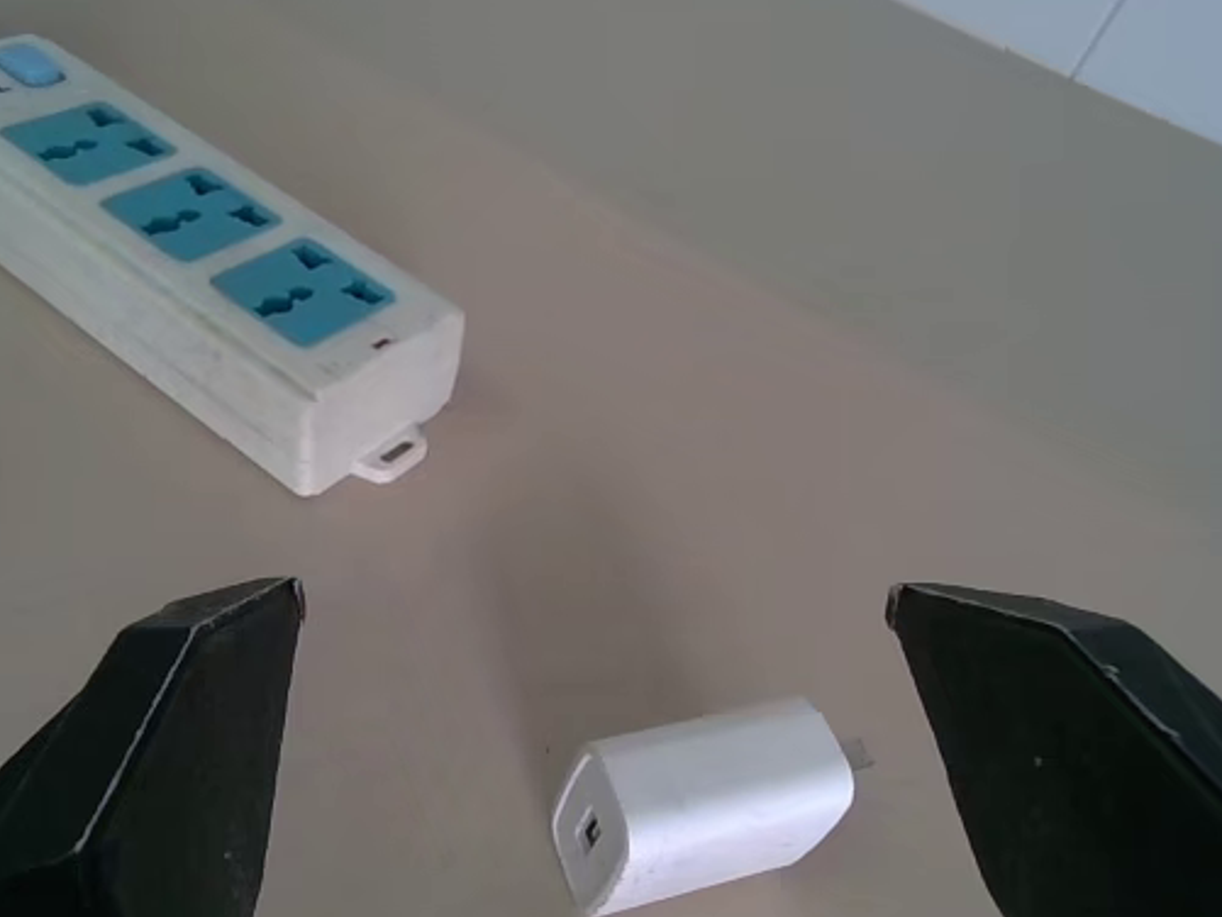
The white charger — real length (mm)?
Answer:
60 mm
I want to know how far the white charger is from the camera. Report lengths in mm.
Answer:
174 mm
